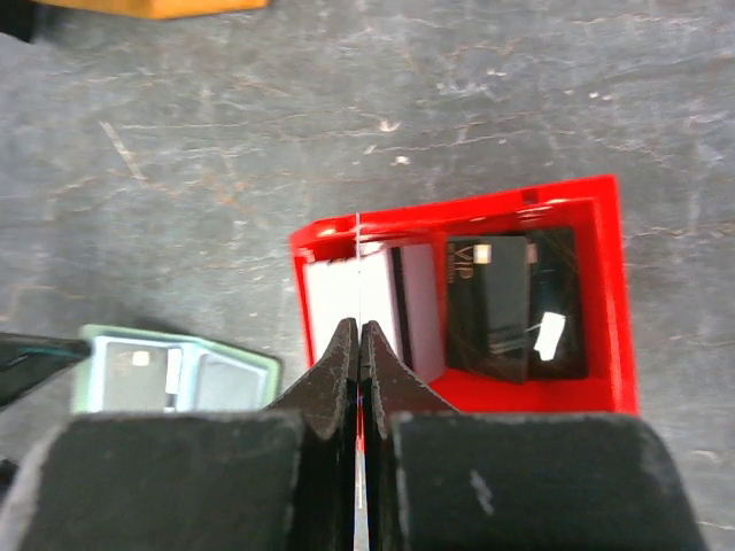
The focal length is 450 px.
Prompt: Depth to pixel column 478, row 271, please.
Response: That's 0.267 meters.

Prompt: is the camera less than 0.1 meters away from pixel column 574, row 232
Answer yes or no.
Response: no

Prompt: So how far away from us is pixel column 664, row 134 in this picture?
Response: That's 0.250 meters.

Prompt: What's the distance from my viewpoint to pixel column 184, row 403?
Response: 0.351 meters from the camera.

Prompt: What's the distance from my viewpoint to pixel column 604, row 285?
Response: Roughly 0.196 meters from the viewpoint.

Prompt: Camera distance of pixel column 286, row 17?
Response: Roughly 0.312 meters from the viewpoint.

Prompt: Camera-to-pixel column 151, row 46 range?
Response: The camera is 0.347 meters from pixel column 151, row 46.

